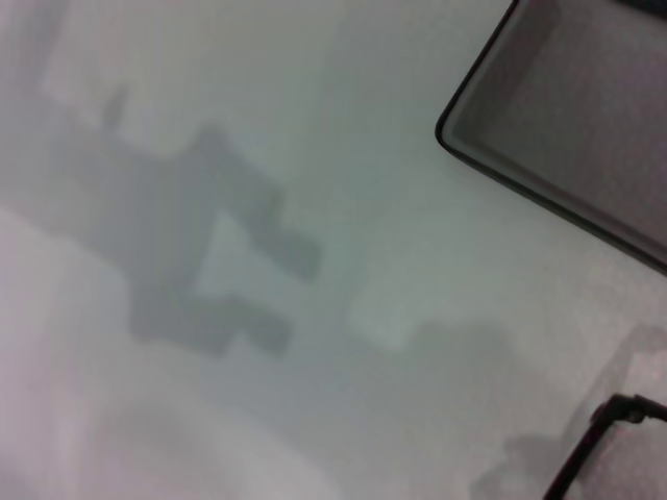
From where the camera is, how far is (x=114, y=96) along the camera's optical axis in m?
0.300

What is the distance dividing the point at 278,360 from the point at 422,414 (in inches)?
2.35

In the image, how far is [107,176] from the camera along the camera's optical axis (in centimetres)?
29.5

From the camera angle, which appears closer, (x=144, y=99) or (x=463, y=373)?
(x=463, y=373)

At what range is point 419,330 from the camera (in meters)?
0.215

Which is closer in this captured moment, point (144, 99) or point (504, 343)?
point (504, 343)

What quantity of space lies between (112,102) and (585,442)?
24.7cm

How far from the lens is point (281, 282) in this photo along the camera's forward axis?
0.244 metres

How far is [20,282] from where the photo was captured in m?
0.314

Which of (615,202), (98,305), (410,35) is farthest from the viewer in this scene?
(98,305)

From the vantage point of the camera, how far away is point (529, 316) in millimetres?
199

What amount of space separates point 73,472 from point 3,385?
0.063 m

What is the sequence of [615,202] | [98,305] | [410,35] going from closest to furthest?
[615,202]
[410,35]
[98,305]

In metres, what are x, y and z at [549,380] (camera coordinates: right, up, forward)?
(0.064, -0.039, 0.194)

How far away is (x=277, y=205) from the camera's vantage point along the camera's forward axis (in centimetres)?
24.9

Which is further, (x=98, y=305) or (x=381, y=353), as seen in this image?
(x=98, y=305)

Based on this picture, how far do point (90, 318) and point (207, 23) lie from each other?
0.466 ft

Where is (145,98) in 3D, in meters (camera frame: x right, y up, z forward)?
(-0.089, 0.070, 0.290)

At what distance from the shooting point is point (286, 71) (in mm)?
255

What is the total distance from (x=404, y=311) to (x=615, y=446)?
0.075 meters

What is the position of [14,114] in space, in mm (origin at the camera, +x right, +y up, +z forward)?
(-171, 72, 334)

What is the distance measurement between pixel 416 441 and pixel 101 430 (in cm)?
14.6

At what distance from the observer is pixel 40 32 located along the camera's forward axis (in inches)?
13.07
